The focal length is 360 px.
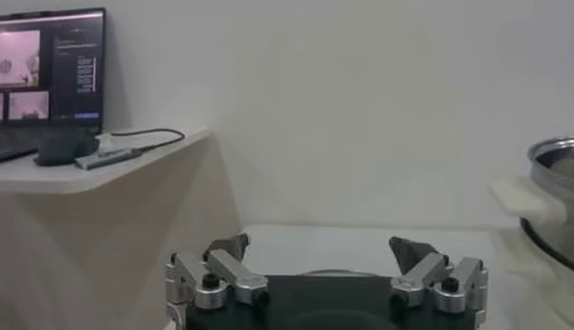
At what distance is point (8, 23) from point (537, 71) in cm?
106.3

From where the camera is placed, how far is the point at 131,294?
35.67 inches

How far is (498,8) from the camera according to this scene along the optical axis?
0.58 meters

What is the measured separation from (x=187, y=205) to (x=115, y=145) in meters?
0.26

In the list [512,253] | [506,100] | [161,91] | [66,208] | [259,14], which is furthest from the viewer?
[66,208]

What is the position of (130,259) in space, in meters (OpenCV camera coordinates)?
(-0.369, 0.224, 0.884)

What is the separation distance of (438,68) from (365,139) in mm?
180

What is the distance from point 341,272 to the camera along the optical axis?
1.905ft

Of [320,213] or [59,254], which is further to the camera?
[59,254]

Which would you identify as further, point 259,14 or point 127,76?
point 127,76

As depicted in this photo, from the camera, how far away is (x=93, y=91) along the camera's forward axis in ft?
2.49

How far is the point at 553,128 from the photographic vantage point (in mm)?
596

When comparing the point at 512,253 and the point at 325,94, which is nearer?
the point at 512,253

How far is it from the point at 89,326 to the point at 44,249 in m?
0.23

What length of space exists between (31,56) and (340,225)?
744 millimetres

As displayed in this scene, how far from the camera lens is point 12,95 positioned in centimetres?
79.9

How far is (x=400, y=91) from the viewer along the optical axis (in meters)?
0.65

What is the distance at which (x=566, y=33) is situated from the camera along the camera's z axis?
562 millimetres

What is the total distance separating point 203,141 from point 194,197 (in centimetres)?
12.5

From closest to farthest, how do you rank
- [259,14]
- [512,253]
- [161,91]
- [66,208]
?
[512,253], [259,14], [161,91], [66,208]

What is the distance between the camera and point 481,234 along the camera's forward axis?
639mm

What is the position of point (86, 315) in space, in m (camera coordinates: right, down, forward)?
(-0.510, 0.382, 0.960)

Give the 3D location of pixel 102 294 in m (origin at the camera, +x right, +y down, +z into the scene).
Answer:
(-0.458, 0.319, 0.931)
